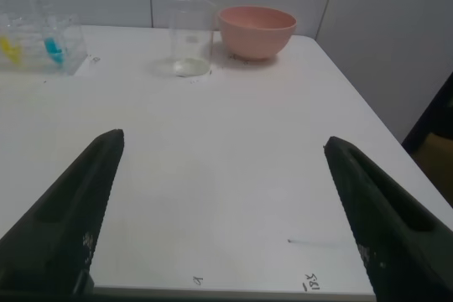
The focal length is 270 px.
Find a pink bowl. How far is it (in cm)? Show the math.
Location: (252, 41)
Endpoints: (221, 33), (293, 33)
Size in the image = 293 - 221 = 72 px
Physical size ≈ 12.7 cm
Depth = focal length * physical size / size in the image = 270 * 12.7 / 72 = 47.6 cm
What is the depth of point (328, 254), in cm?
23.8
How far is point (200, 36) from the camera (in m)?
0.441
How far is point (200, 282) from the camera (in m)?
0.216
